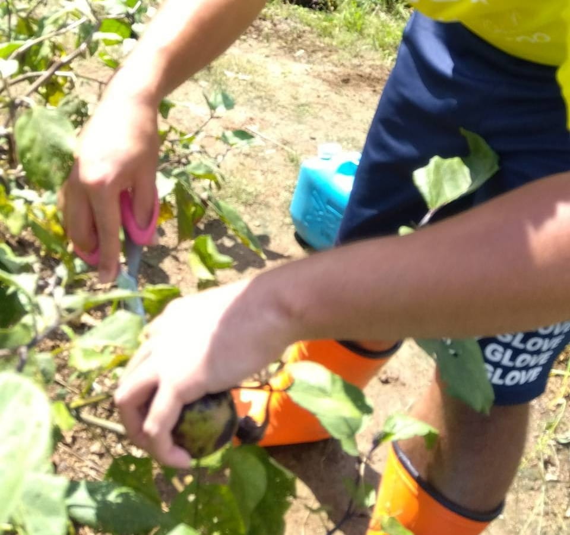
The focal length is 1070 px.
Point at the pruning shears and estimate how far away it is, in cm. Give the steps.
Location: (130, 249)
Opposite edges: (125, 307), (130, 193)
Apparent size = √((130 − 125)² + (307 − 193)²) = 114 px
Real size ≈ 11.9 cm
Depth = focal length × real size / apparent size = 1070 × 11.9 / 114 = 111.7 cm
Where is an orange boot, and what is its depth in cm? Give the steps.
Location: (293, 414)
Opposite edges: (244, 440), (398, 343)
Apparent size = √((398 − 244)² + (440 − 343)²) = 182 px
Real size ≈ 27.2 cm
Depth = focal length × real size / apparent size = 1070 × 27.2 / 182 = 159.9 cm
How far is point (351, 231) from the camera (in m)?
1.534
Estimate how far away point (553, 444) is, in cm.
176.9
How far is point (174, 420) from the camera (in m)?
0.922
